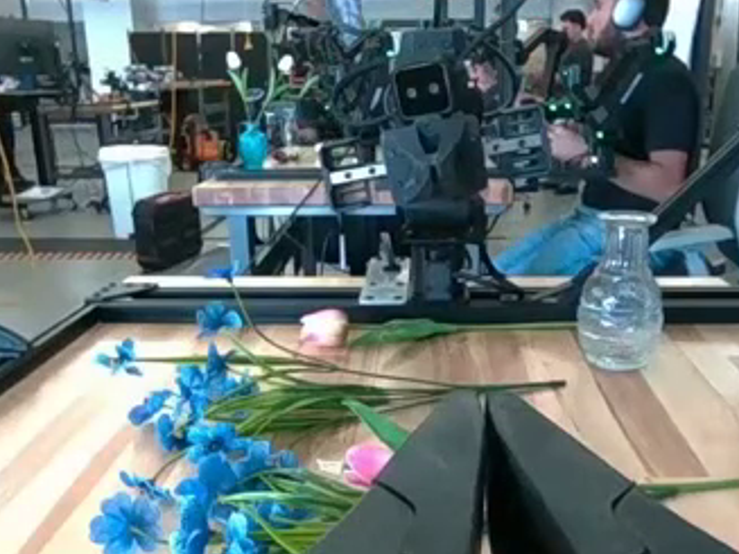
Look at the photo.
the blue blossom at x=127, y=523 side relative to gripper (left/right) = left
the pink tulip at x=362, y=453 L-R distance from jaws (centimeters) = 4.7 to the left
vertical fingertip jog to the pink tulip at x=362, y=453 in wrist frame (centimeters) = 18.5 down
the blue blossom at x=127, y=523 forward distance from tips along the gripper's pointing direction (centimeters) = 23.2
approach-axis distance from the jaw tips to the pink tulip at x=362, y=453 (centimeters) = 29.5
